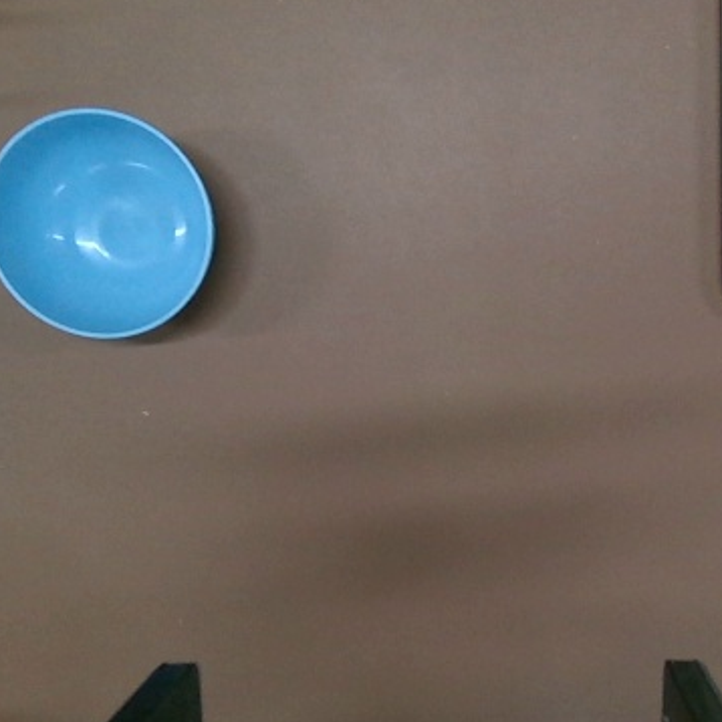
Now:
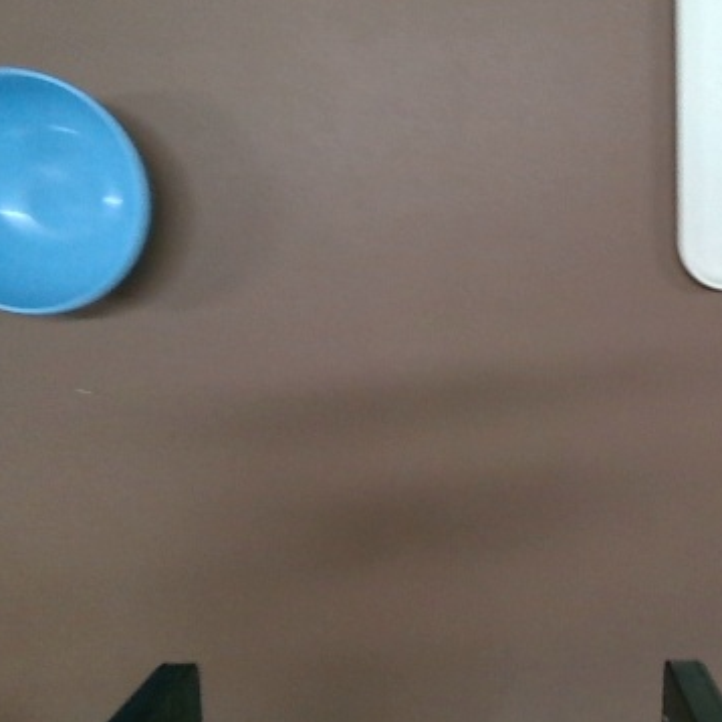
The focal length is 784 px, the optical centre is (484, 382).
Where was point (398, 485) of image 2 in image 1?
[445, 508]
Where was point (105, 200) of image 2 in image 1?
[173, 231]
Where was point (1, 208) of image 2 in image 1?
[78, 239]
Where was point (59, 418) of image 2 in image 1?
[123, 438]
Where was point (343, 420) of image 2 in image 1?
[394, 444]
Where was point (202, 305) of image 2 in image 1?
[261, 331]
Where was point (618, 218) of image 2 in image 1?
[664, 251]
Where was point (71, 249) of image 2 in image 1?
[140, 277]
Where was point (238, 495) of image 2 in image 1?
[291, 515]
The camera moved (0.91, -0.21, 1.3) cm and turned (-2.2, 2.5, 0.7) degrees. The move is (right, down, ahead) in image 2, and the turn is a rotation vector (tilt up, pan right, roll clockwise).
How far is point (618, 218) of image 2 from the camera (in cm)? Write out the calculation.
Same point in image 1: (664, 251)
Lens distortion: small
Corrected for the turn = (664, 251) rotated by (2.2, -2.5, -0.7) degrees = (628, 219)
Disparity in x = 628 - 618 = 10 px
Pixels from centre = 628 - 484 = 144 px
Depth = (focal length × move right - pixels from centre × move ahead) / disparity = (784 × 0.91 - 144 × 1.3) / 10 = (713.44 - 187.2) / 10 = 526.24 / 10 = 52.6 cm
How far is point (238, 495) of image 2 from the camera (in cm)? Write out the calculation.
Same point in image 1: (291, 515)
Lens distortion: small
Corrected for the turn = (291, 515) rotated by (2.2, -2.5, -0.7) degrees = (257, 488)
Disparity in x = 257 - 238 = 19 px
Pixels from centre = 257 - 484 = -227 px
Depth = (focal length × move right - pixels from centre × move ahead) / disparity = (784 × 0.91 - (-227) × 1.3) / 19 = (713.44 - (-295.1)) / 19 = 1008.54 / 19 = 53.1 cm
